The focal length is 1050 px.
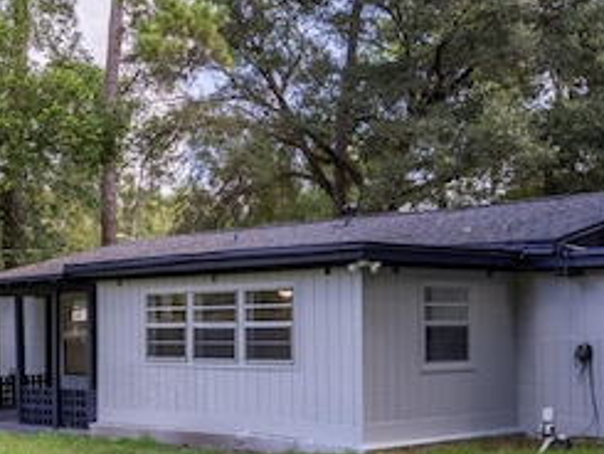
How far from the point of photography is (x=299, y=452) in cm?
1060

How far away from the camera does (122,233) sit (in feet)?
148

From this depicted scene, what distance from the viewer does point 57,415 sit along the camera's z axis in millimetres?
13761

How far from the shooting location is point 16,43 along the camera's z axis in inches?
1001

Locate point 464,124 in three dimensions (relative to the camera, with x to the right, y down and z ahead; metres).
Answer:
(3.37, -2.09, 22.00)

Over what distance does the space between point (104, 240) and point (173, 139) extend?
3.02 metres

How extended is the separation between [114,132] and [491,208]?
12.5 metres

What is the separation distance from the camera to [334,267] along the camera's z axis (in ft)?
34.8

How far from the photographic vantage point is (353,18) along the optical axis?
24.7 metres

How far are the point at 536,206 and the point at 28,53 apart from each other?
18.0 m

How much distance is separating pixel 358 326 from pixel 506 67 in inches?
559

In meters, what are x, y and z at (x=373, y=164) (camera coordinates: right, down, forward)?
(1.55, -1.34, 23.03)

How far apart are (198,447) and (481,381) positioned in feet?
10.6

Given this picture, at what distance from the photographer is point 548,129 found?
22490mm

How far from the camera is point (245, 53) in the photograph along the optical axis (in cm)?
2520

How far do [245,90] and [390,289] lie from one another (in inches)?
606

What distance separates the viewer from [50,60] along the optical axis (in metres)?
28.7

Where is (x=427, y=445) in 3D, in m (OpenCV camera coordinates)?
(1.31, 2.27, 10.77)

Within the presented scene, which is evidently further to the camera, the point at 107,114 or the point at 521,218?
the point at 107,114
